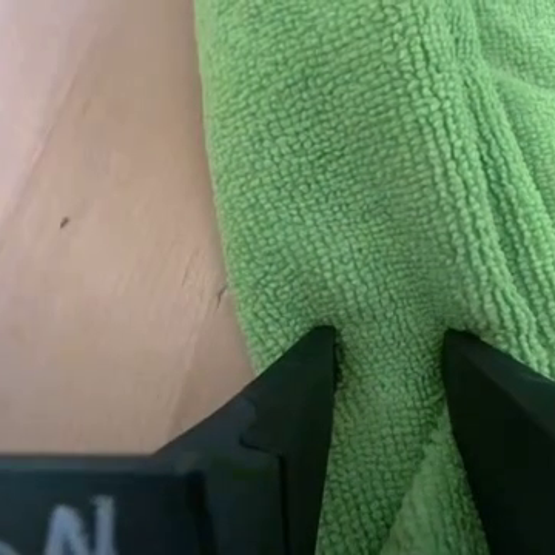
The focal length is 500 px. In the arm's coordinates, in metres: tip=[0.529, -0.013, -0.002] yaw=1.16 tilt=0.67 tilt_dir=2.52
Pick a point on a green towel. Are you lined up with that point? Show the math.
Green towel: pixel (518, 170)
Where the gripper would land if it went straight down: (381, 364)
Error right in the image: about 0.030 m
Error up in the image: about 0.042 m
Image right, in the arm's axes = (cos(yaw), sin(yaw)) = (cos(1.16), sin(1.16)) = (0.399, 0.917)
Image up, in the arm's axes = (-sin(yaw), cos(yaw)) = (-0.917, 0.399)
Move = error right * image right + error up * image up = 0.030 * (0.399, 0.917) + 0.042 * (-0.917, 0.399) = (-0.027, 0.044) m
New position = tip + move = (0.529, -0.013) + (-0.027, 0.044) = (0.502, 0.031) m
Distance to move = sqrt((-0.027)^2 + 0.044^2) = 0.052 m
Lined up (within 0.02 m)? 0.052 >= 0.02, so no
